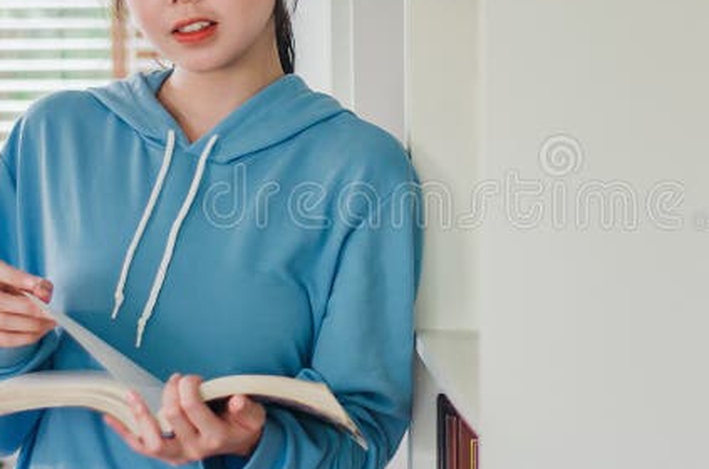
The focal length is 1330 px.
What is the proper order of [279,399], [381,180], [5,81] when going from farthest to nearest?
[5,81]
[381,180]
[279,399]

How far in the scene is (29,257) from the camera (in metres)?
1.26

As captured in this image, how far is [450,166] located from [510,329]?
0.29m

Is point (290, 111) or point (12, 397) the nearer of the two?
point (12, 397)

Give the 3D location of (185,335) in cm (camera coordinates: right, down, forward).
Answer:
(-15, 9, 117)

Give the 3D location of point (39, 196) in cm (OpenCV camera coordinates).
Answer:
(-29, -4, 125)

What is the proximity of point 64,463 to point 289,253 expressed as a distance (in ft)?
0.87

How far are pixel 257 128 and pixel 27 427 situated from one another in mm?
339

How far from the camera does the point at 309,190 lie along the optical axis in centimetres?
118

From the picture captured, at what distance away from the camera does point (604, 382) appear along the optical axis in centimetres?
100

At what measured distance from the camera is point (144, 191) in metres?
1.21

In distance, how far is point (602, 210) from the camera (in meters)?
0.98

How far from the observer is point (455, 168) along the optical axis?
4.10 feet

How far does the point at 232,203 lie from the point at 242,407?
232 mm

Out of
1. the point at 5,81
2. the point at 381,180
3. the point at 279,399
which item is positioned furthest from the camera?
the point at 5,81

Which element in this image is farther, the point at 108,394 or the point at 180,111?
the point at 180,111

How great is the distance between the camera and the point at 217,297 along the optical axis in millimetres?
1168

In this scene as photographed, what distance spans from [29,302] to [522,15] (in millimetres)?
455

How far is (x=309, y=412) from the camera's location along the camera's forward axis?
1.11m

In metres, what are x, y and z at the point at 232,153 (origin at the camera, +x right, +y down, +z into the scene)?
(-0.11, -0.07, 1.20)

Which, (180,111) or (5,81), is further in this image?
(5,81)

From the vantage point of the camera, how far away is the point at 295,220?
118 centimetres

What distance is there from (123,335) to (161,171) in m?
0.15
